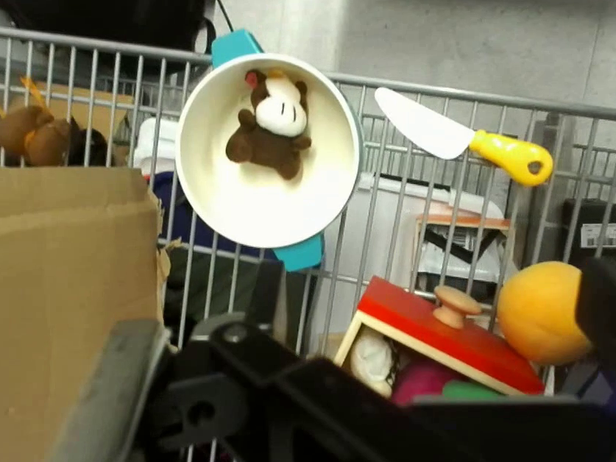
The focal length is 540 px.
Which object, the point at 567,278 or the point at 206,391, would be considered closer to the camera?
the point at 206,391

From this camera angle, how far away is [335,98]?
0.343 m

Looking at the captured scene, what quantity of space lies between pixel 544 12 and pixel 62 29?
2.833 feet

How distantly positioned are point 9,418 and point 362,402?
1.090ft

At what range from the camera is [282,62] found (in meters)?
0.341

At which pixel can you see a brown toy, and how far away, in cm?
[268, 146], 38.0 cm

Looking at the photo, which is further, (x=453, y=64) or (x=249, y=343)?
(x=453, y=64)

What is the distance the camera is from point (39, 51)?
47.3cm

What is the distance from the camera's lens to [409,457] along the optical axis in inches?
2.86

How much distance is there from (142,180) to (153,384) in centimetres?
35.6

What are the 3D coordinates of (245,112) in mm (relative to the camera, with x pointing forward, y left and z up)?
(373, 43, 82)

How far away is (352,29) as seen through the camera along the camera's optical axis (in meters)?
1.095

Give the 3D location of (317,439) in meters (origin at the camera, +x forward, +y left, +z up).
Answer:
(0.087, -0.002, -0.033)

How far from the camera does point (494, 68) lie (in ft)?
3.412

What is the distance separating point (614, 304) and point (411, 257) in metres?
0.654

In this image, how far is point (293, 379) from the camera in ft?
0.305

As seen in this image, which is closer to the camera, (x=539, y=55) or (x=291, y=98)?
(x=291, y=98)

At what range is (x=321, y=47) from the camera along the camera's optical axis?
43.95 inches
